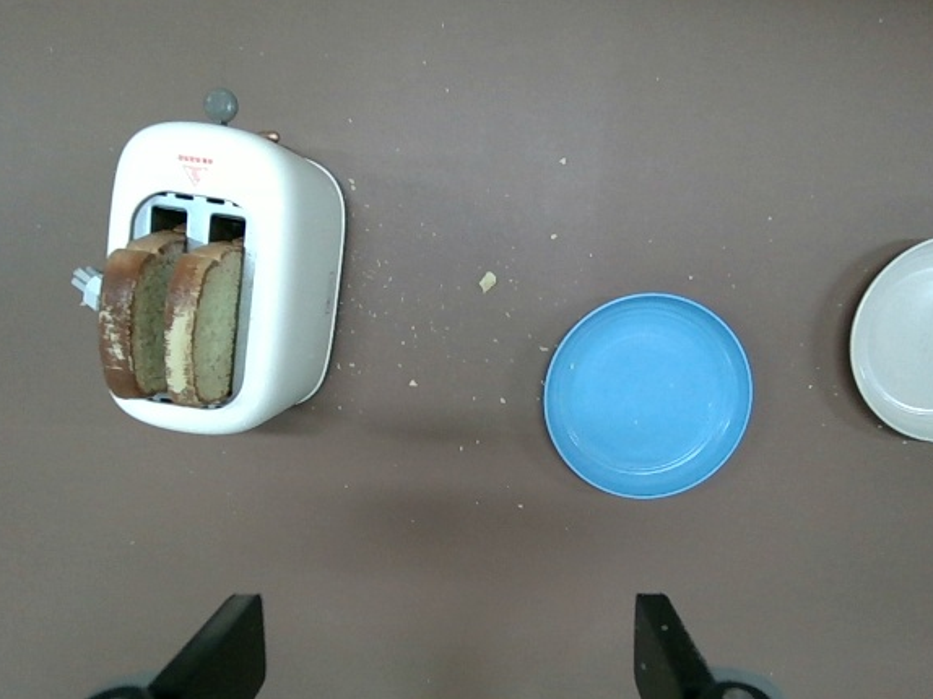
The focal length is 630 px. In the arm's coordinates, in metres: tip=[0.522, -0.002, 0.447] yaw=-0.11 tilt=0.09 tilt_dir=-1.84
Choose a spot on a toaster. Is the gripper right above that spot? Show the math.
Toaster: pixel (285, 282)
Spot straight below the gripper: (487, 351)
Offset right in the image ≈ -0.141 m
Offset up in the image ≈ 0.076 m
Image right, in the arm's axes = (cos(yaw), sin(yaw)) = (cos(-0.11), sin(-0.11)) = (0.994, -0.110)
Image up, in the arm's axes = (-sin(yaw), cos(yaw)) = (0.110, 0.994)
Move = offset right × image right + offset up × image up = -0.141 × (0.994, -0.110) + 0.076 × (0.110, 0.994) = (-0.132, 0.091) m
New position = tip + move = (0.522, -0.002) + (-0.132, 0.091) = (0.390, 0.089) m
Distance to move = √((-0.132)² + 0.091²) = 0.160 m
Lined up (within 0.02 m)? 0.160 ≥ 0.02, so no
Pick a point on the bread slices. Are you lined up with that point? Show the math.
Bread slices: pixel (168, 321)
Spot straight below the gripper: (487, 351)
Offset right in the image ≈ -0.186 m
Offset up in the image ≈ 0.056 m
Image right, in the arm's axes = (cos(yaw), sin(yaw)) = (cos(-0.11), sin(-0.11)) = (0.994, -0.110)
Image up, in the arm's axes = (-sin(yaw), cos(yaw)) = (0.110, 0.994)
Move = offset right × image right + offset up × image up = -0.186 × (0.994, -0.110) + 0.056 × (0.110, 0.994) = (-0.179, 0.076) m
New position = tip + move = (0.522, -0.002) + (-0.179, 0.076) = (0.343, 0.074) m
Distance to move = √((-0.179)² + 0.076²) = 0.194 m
Lined up (within 0.02 m)? 0.194 ≥ 0.02, so no
